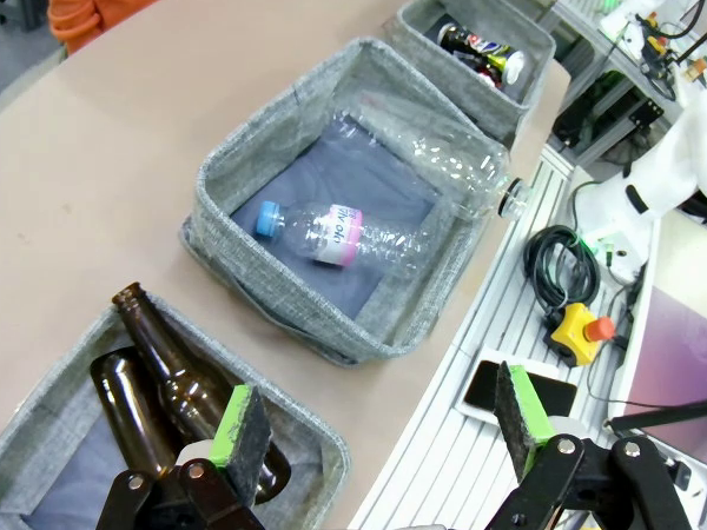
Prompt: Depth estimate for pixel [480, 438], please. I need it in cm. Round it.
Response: Approx. 57 cm

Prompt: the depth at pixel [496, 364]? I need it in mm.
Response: Approx. 584 mm

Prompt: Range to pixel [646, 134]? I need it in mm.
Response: Approx. 2223 mm

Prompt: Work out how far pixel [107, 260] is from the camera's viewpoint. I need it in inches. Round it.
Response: Approx. 14 in

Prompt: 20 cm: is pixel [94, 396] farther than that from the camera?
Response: Yes

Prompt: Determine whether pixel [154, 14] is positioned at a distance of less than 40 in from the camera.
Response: Yes

